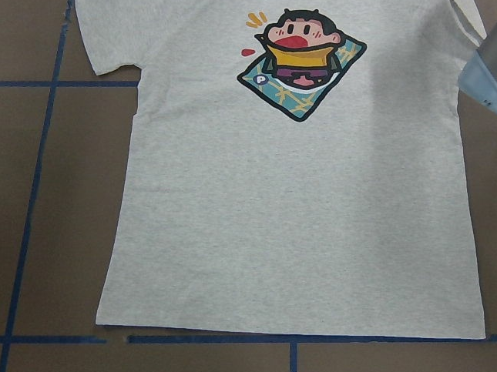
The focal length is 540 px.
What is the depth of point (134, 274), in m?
0.785
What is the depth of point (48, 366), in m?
0.739
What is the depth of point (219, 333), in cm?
76.0
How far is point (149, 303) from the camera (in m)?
0.765
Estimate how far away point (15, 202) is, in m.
0.821
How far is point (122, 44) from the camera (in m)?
0.921
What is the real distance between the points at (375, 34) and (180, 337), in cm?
57.5
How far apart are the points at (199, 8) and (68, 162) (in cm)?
34.0
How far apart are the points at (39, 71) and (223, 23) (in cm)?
31.5
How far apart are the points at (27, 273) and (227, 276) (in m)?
0.294
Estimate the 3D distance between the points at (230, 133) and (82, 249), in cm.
27.9
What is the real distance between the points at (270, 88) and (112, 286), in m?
0.386
